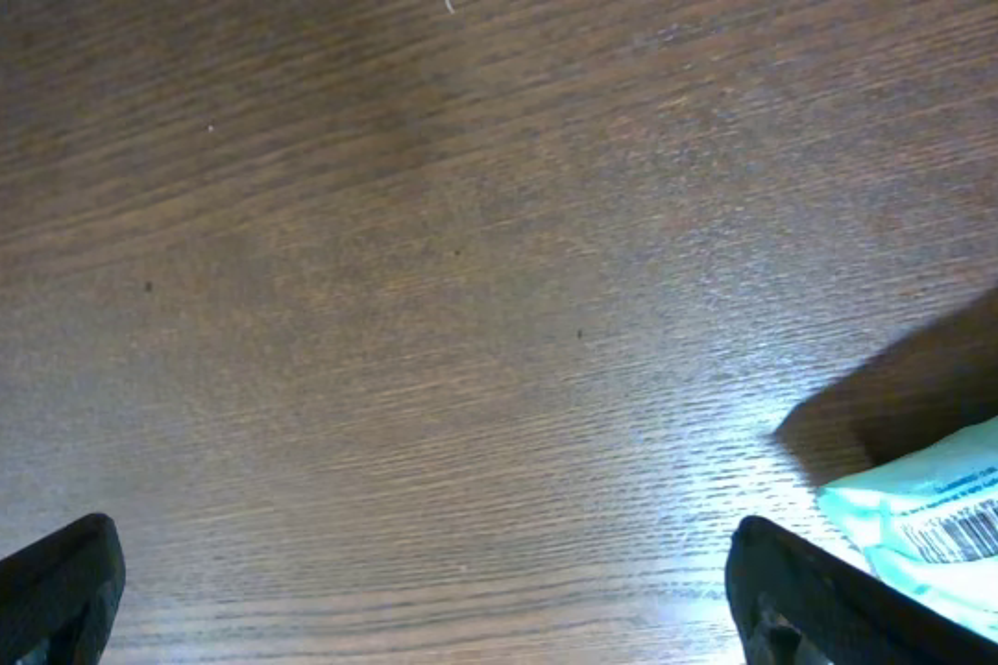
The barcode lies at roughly 0.152 metres from the camera.
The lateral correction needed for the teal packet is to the right.
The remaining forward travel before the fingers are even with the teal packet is 0.053 metres.
